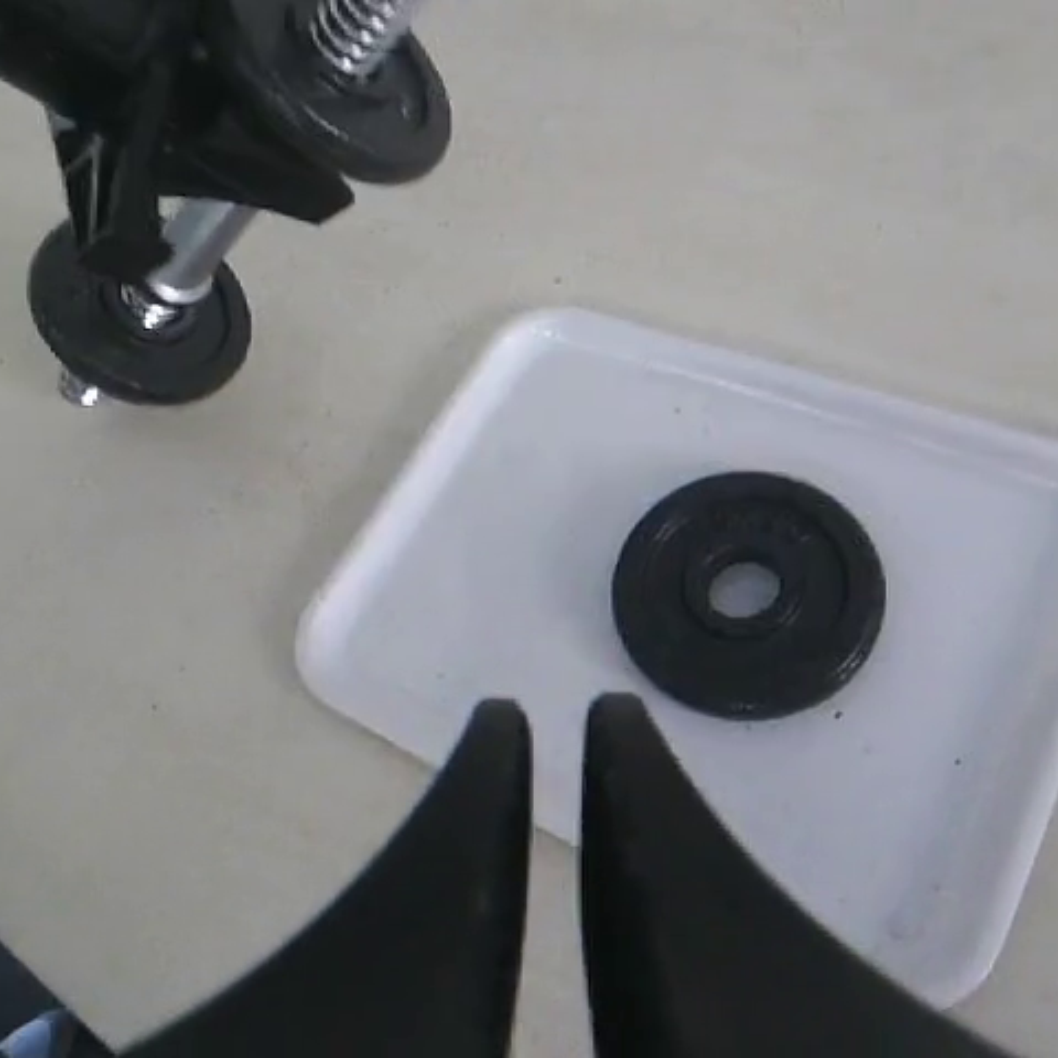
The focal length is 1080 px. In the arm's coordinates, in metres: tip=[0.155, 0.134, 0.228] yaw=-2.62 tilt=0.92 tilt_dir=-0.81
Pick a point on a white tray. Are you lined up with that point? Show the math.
White tray: at (895, 805)
Spot straight below the gripper: (785, 988)
Error right in the picture ≈ 0.038 m
Error up in the picture ≈ 0.051 m
Picture right, in the arm's axes = (cos(yaw), sin(yaw)) = (cos(-2.62), sin(-2.62)) = (-0.867, -0.498)
Picture up, in the arm's axes = (-sin(yaw), cos(yaw)) = (0.498, -0.867)
Move = error right · picture right + error up · picture up = 0.038 · (-0.867, -0.498) + 0.051 · (0.498, -0.867) = (-0.008, -0.063) m
Goal = tip + move = (0.155, 0.134) + (-0.008, -0.063) = (0.147, 0.071) m
Length of the move = √((-0.008)² + (-0.063)²) = 0.064 m
Lined up (within 0.02 m)? 0.064 ≥ 0.02, so no
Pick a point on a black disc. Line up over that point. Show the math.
Black disc: at (768, 660)
Spot straight below the gripper: (785, 988)
Error right in the picture ≈ 0.006 m
Error up in the picture ≈ 0.096 m
Picture right, in the arm's axes = (cos(yaw), sin(yaw)) = (cos(-2.62), sin(-2.62)) = (-0.867, -0.498)
Picture up, in the arm's axes = (-sin(yaw), cos(yaw)) = (0.498, -0.867)
Move = error right · picture right + error up · picture up = 0.006 · (-0.867, -0.498) + 0.096 · (0.498, -0.867) = (0.043, -0.086) m
Goal = tip + move = (0.155, 0.134) + (0.043, -0.086) = (0.198, 0.048) m
Length of the move = √(0.043² + (-0.086)²) = 0.096 m
Already lined up (within 0.02 m)? 0.096 ≥ 0.02, so no
